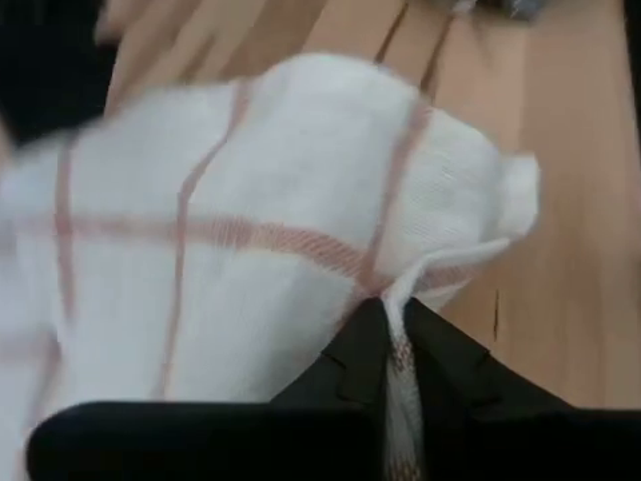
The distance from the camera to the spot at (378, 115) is 6.5 inches.
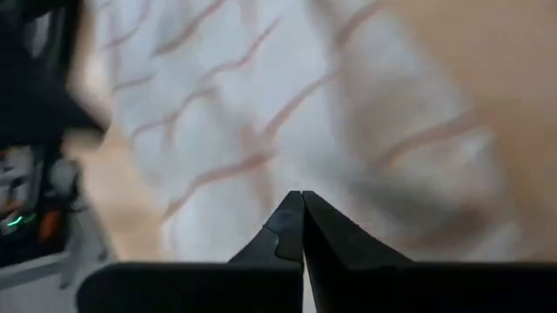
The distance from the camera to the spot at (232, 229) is 7.6 inches.
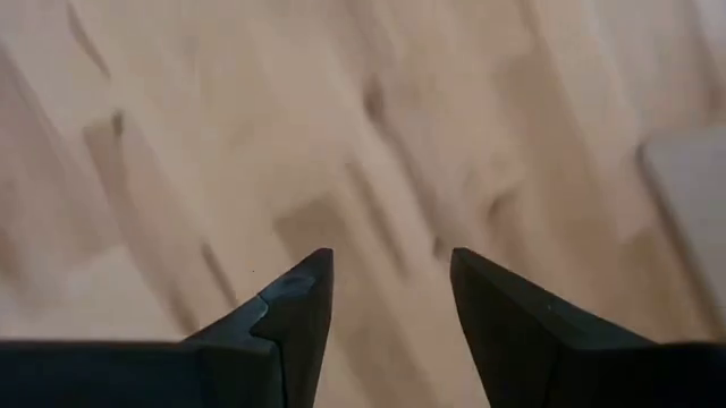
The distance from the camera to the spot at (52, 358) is 1.3 inches.
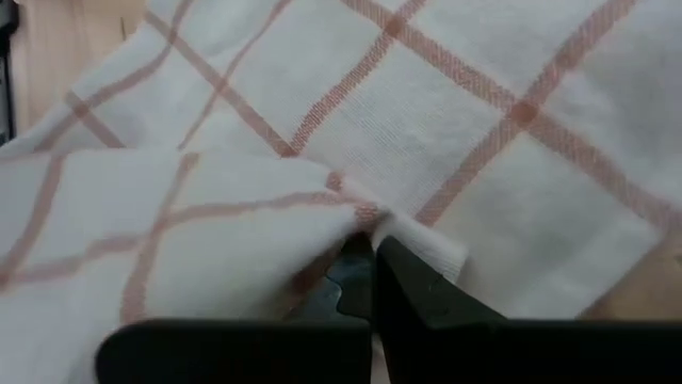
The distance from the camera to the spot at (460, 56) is 4.8 inches.
